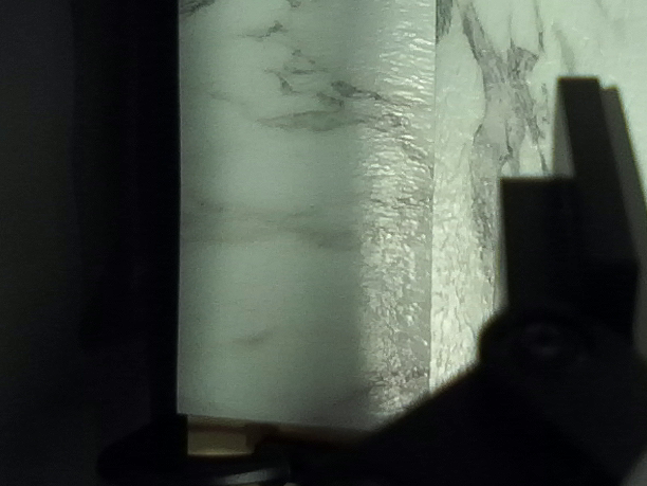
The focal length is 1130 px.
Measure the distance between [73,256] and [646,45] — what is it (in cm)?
40.7

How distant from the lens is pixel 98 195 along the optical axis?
824mm

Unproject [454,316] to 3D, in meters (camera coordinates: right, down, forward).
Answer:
(0.076, 0.042, 0.669)

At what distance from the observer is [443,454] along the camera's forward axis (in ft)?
0.340

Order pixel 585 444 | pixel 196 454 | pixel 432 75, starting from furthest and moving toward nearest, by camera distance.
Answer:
pixel 196 454 → pixel 432 75 → pixel 585 444

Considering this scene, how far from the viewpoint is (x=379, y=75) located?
0.657 meters

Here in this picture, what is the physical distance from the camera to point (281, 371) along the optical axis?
0.709 metres

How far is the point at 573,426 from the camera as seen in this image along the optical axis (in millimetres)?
99

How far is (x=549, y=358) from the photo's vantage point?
105 millimetres

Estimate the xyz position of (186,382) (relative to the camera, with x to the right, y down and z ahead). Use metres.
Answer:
(-0.081, 0.083, 0.728)

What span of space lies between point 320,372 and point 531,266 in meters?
0.583

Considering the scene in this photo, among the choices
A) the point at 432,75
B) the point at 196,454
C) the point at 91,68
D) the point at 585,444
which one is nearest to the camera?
the point at 585,444

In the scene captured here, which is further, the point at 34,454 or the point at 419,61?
the point at 34,454

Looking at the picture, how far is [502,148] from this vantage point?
2.107 ft

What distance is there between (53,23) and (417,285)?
0.974ft

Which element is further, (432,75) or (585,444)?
(432,75)

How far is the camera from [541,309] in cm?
11.1

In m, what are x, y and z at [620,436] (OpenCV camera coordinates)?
(0.025, 0.016, 0.096)

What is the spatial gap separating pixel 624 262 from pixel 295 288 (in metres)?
0.588

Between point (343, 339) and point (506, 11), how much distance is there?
8.42 inches

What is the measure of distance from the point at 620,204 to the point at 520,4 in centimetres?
52.7

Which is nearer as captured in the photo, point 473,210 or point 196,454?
point 473,210

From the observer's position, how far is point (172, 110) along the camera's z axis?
77.2cm
